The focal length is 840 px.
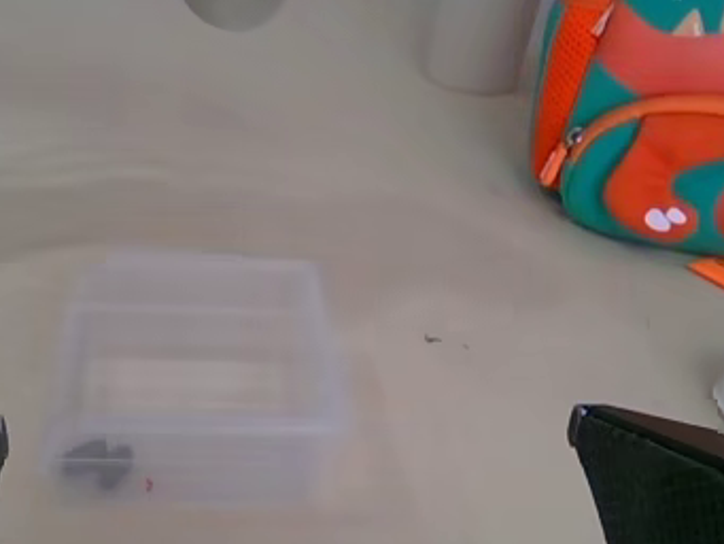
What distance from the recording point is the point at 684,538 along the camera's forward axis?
8.2cm

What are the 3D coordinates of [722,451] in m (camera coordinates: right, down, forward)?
(0.033, 0.017, 0.082)

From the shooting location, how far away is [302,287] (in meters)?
0.346

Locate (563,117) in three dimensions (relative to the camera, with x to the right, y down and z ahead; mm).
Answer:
(109, -85, 501)

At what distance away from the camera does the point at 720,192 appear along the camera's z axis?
0.473 m

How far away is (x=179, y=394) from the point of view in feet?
1.083

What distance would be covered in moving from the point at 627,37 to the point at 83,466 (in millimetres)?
357

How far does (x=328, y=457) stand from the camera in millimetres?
317

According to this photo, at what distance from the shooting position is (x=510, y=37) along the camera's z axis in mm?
669

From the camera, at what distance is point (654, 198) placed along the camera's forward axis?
1.559 ft

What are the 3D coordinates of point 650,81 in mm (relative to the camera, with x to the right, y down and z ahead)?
(147, -97, 477)

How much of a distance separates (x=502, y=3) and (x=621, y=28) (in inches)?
7.60

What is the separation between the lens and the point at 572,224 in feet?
1.696

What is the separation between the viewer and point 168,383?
33.4 centimetres
